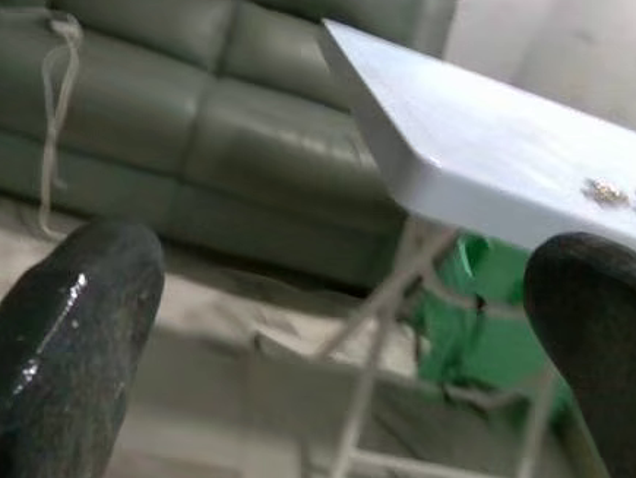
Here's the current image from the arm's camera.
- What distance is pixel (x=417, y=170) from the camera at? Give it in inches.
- 17.9 inches
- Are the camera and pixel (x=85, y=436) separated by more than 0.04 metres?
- Yes
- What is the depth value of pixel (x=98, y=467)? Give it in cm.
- 7.9 centimetres
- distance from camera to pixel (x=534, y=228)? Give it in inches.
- 18.5 inches
